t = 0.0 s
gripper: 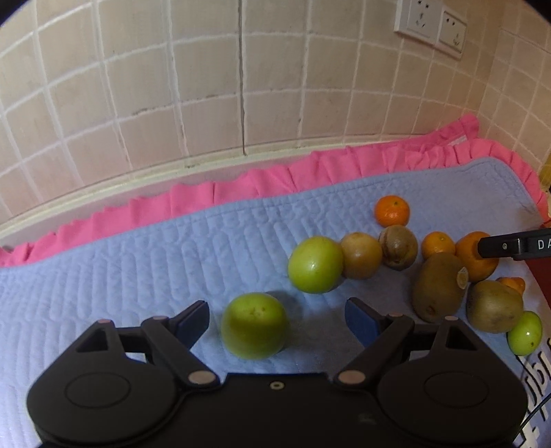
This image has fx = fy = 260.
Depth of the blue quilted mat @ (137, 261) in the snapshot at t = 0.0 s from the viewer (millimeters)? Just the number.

218

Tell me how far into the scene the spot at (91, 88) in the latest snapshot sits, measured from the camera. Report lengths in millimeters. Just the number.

181

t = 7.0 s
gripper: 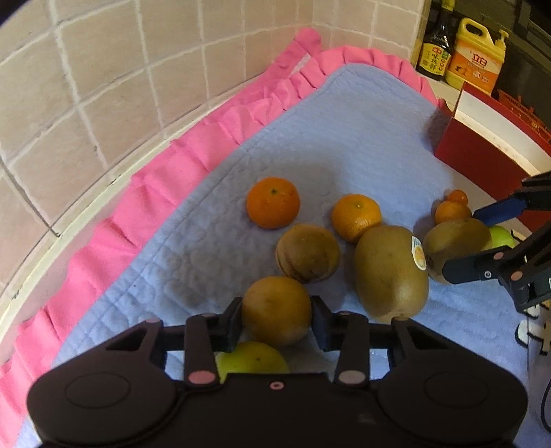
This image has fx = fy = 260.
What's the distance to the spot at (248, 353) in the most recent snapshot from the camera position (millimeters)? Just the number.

109

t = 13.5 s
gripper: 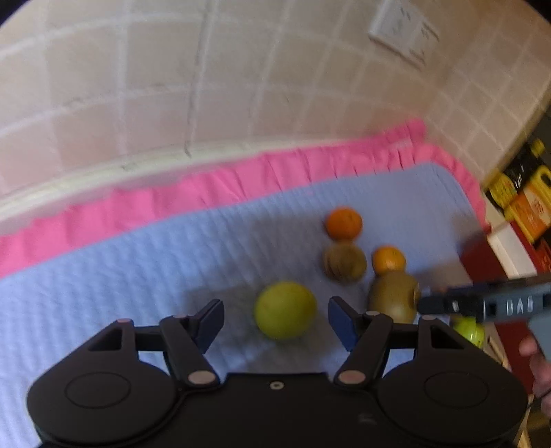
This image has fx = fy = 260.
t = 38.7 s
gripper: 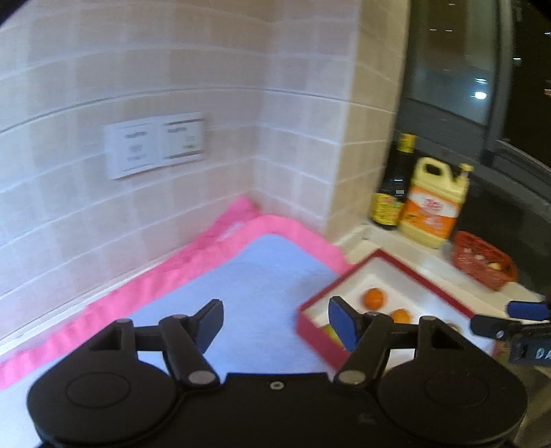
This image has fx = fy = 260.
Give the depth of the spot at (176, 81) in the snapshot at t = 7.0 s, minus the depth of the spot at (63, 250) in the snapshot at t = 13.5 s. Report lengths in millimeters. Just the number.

44

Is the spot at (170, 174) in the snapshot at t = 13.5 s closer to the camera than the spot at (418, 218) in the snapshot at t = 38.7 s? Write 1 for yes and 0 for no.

1

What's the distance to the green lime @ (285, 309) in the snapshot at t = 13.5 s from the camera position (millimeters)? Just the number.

174

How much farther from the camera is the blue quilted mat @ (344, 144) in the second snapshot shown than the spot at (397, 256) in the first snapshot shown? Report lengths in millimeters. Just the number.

54

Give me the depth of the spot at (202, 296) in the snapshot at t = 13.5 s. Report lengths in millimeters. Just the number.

198

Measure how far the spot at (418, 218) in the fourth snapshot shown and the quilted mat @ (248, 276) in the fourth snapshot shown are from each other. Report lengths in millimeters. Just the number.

457

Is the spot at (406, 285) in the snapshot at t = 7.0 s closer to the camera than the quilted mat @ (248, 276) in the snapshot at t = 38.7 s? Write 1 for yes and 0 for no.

1

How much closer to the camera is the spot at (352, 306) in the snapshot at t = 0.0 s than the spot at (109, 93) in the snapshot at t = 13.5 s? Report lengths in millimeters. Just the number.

35

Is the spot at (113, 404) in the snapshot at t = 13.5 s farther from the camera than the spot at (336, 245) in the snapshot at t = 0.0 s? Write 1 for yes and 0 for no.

0

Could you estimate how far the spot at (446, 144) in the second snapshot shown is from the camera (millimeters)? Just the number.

256

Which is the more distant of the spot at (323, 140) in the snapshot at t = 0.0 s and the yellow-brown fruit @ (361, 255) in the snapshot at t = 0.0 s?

spot at (323, 140) in the snapshot at t = 0.0 s

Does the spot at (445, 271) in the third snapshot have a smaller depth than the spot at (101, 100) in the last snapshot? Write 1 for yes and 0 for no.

0

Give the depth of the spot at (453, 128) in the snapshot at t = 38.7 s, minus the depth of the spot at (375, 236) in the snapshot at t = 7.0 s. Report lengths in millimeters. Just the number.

329

